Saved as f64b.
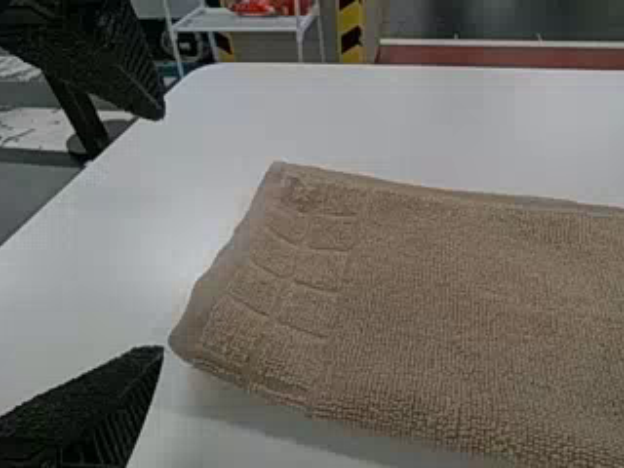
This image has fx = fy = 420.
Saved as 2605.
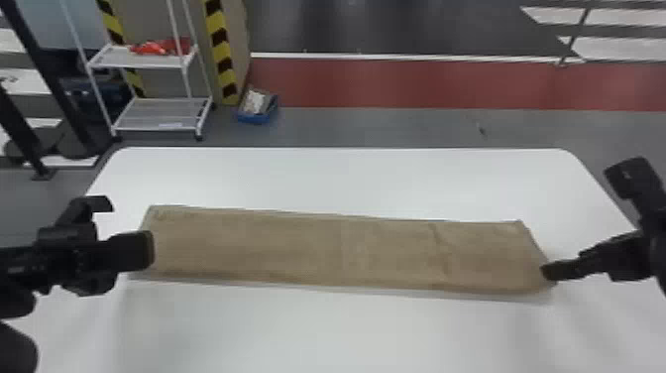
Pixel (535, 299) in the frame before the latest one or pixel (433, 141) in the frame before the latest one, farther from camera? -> pixel (433, 141) in the frame before the latest one
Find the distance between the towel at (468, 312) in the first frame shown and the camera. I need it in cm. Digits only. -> 21.4
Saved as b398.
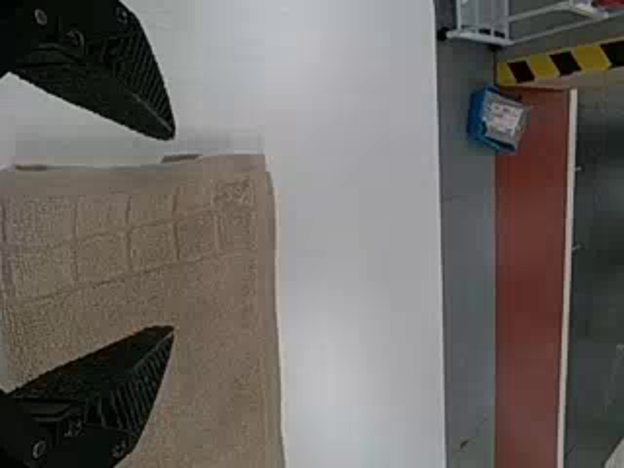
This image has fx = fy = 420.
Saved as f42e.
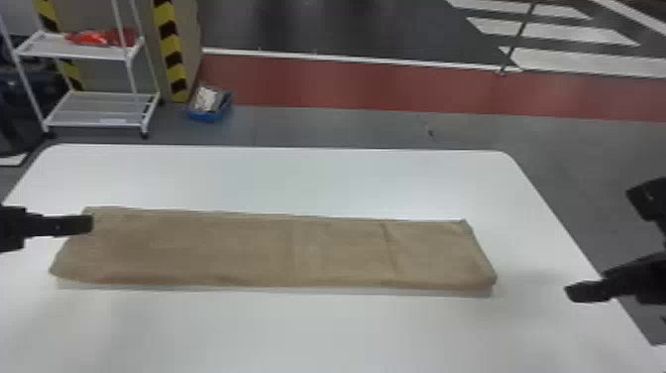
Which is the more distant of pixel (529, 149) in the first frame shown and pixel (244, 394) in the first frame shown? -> pixel (529, 149) in the first frame shown
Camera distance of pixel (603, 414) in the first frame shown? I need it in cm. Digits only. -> 17.0
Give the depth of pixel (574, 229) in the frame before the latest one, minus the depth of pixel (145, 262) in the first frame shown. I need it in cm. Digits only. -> 238.5
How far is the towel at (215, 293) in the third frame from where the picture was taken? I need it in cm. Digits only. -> 31.0
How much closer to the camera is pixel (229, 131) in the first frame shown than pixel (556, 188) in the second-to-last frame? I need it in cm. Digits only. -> 206.6
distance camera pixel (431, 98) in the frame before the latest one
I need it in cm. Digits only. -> 43.1
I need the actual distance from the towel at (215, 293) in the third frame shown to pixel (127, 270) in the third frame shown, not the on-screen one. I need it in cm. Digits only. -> 6.3
